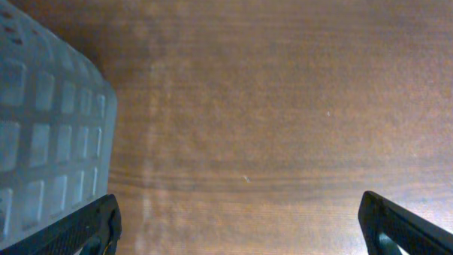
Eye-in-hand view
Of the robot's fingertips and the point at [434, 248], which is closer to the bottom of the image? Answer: The point at [434, 248] is nearer the bottom of the image than the robot's fingertips.
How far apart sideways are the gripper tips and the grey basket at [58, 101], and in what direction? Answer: About 12.7 centimeters left, I think.
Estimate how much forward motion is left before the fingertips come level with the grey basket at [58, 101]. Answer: 8.7 centimeters forward.
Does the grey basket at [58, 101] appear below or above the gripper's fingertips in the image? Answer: In the image, the grey basket at [58, 101] is above the gripper's fingertips.
